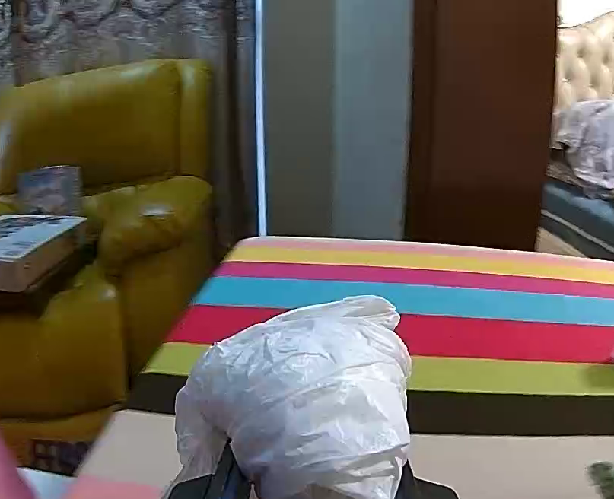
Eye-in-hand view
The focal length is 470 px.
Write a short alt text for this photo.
A crumpled white plastic bag in front of a brightly striped surface, with a yellow armchair behind it.
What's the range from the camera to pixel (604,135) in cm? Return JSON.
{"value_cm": 145.2}
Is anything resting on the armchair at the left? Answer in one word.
Yes
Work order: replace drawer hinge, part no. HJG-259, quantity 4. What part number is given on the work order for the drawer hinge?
The part number is HJG-259.
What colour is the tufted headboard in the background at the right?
Cream or beige
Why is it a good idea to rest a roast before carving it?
Resting lets the juices settle back into the meat so that less runs out when it is cut.
